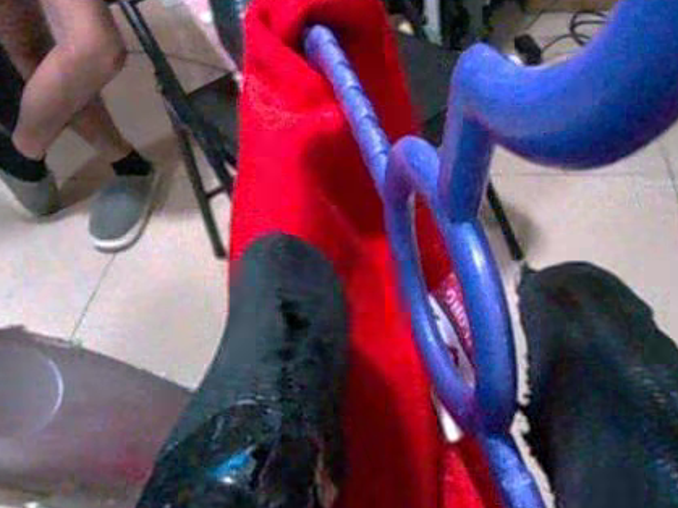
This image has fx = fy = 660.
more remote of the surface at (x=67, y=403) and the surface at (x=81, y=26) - the surface at (x=81, y=26)
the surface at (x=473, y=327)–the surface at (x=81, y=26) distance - 119.7 centimeters
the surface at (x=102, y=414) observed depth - 36.1 centimeters
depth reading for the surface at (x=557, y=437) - 7.3 centimeters
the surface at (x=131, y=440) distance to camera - 37.4 centimeters
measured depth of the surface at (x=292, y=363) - 7.0 centimeters
